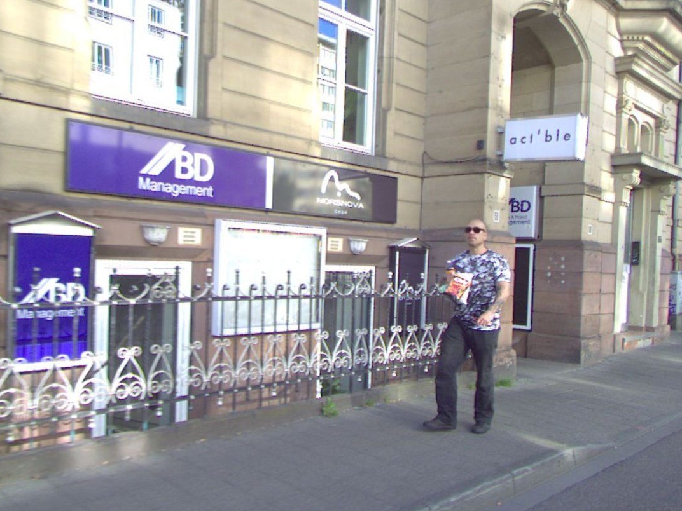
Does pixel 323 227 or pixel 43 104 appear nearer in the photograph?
pixel 43 104

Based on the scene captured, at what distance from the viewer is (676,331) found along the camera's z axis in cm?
1475

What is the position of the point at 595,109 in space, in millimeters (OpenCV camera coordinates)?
(3834, -2155, 10392)

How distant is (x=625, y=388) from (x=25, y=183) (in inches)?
291

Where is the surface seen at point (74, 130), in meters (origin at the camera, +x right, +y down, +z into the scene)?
(-2.14, -0.97, 4.83)

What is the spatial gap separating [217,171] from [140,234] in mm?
1041

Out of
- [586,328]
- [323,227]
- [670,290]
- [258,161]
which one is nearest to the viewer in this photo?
[258,161]

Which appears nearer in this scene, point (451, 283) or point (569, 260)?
point (451, 283)

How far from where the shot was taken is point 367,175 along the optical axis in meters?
7.65

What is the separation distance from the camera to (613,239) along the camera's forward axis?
11057 millimetres

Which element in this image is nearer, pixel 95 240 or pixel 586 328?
pixel 95 240

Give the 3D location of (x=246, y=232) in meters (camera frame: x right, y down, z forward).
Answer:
(-0.93, -0.22, 6.13)

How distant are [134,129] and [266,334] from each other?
2375mm

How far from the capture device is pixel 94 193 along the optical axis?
5009 millimetres

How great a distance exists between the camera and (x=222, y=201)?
6015 millimetres

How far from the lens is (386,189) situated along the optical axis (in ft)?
26.1

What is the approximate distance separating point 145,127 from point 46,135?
0.89 meters

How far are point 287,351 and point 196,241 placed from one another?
1291mm

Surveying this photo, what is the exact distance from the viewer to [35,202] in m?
4.57

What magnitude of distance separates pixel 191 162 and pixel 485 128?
13.0 ft

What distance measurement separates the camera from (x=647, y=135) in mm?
12719

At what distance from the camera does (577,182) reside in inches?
407

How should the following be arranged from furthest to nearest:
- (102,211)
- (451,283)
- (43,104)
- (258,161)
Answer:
(258,161)
(451,283)
(102,211)
(43,104)
